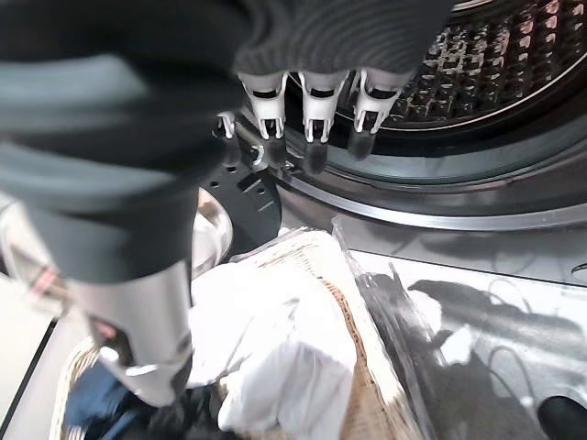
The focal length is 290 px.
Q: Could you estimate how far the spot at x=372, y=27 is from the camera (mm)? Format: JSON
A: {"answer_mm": 62}
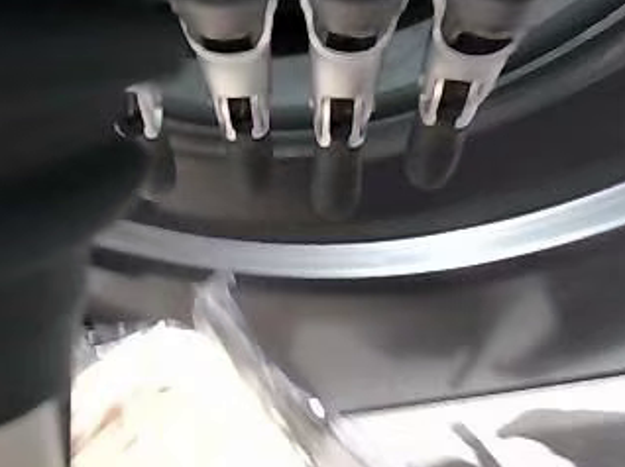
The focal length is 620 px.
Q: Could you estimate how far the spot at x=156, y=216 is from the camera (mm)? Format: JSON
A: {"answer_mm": 384}
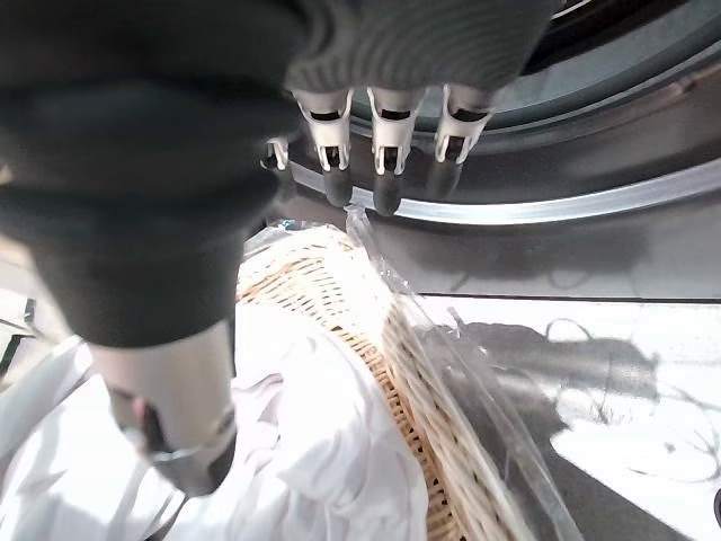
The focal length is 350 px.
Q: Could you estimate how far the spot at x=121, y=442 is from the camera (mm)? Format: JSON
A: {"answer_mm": 197}
